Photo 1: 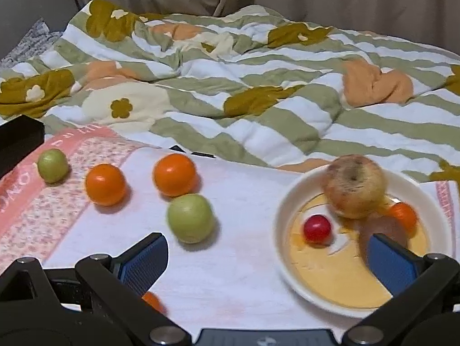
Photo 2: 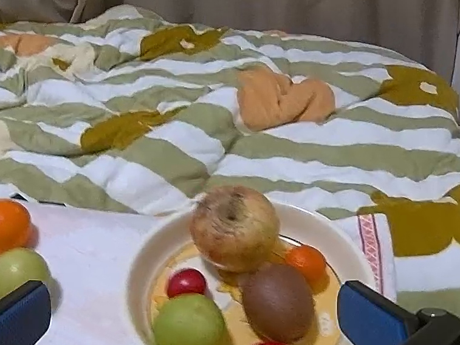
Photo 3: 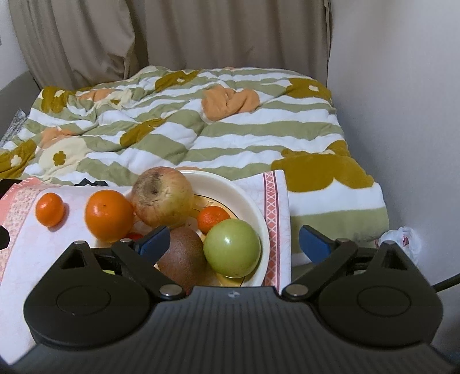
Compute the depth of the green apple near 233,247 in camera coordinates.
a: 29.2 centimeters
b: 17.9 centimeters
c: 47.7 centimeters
b
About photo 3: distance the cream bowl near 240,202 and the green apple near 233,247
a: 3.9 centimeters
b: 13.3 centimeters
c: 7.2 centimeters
c
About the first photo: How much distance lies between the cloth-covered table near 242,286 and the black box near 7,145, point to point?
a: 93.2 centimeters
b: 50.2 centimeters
a
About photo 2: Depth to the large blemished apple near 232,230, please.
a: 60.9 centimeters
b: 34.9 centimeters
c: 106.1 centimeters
b
